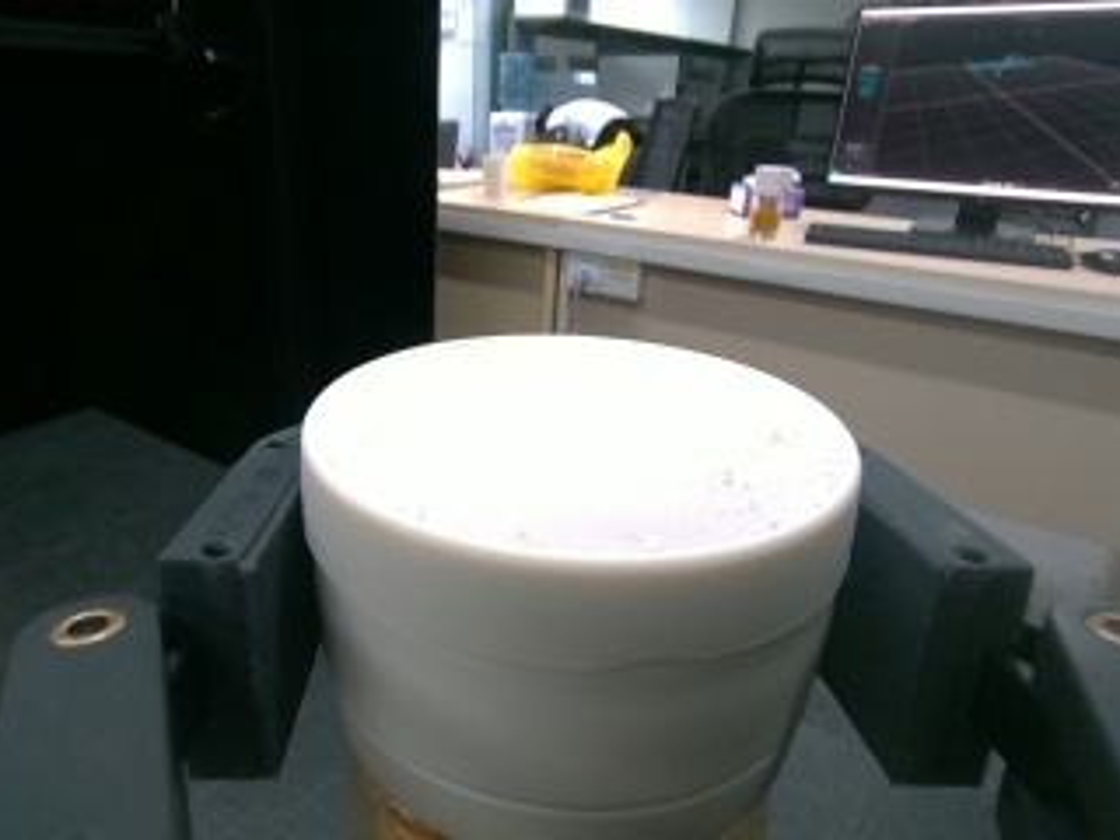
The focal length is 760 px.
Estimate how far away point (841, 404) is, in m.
1.320
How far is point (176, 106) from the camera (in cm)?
128.5
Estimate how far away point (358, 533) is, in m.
0.065
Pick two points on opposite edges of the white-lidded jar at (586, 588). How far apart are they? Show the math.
Real span ≈ 4.8 cm
Opposite edges: (320, 588), (838, 588)
Span in the image = 838 - 320 = 518 px
